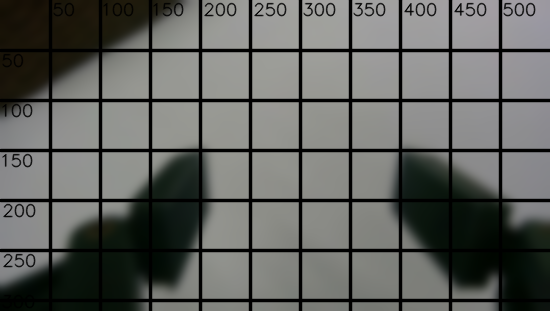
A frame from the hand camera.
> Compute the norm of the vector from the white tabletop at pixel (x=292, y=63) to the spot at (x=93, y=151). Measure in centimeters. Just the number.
18.6
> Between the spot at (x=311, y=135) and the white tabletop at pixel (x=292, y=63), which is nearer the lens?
spot at (x=311, y=135)
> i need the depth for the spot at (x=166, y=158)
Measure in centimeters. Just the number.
21.7
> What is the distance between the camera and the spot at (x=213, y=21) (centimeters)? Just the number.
31.8
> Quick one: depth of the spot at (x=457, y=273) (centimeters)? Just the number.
7.3
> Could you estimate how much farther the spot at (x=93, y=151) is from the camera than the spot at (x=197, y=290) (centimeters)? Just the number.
7.2
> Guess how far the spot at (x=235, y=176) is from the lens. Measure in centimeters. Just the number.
19.9
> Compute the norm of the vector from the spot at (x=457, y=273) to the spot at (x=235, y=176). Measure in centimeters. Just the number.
14.8
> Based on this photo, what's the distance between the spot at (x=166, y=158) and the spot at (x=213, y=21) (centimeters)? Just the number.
18.5
